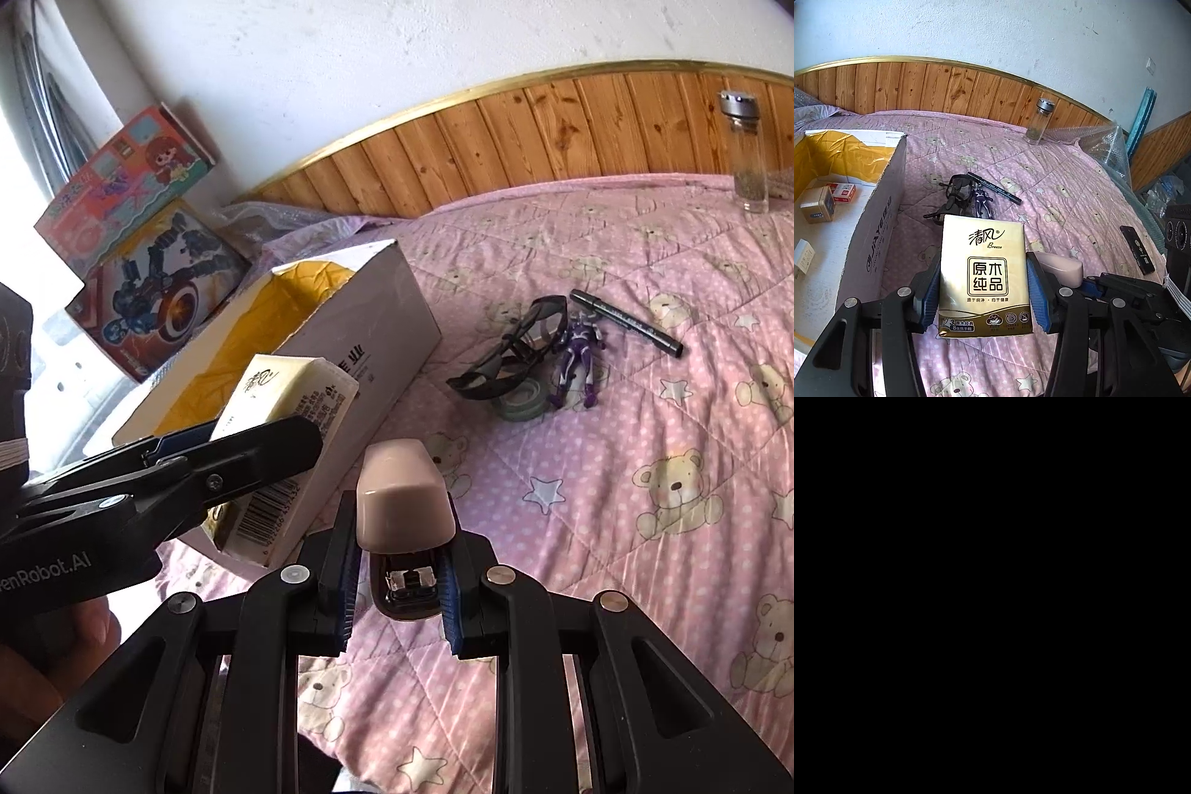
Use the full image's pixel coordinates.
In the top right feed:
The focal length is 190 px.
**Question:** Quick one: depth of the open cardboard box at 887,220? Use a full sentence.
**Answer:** The distance from the camera to the open cardboard box at 887,220 is 21.6 cm.

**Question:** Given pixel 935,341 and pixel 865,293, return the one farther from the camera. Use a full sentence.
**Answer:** Given pixel 935,341 and pixel 865,293, the farther one from the lens is pixel 935,341.

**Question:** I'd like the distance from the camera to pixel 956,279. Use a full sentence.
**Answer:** Looking through the camera, pixel 956,279 is about 9.4 cm away.

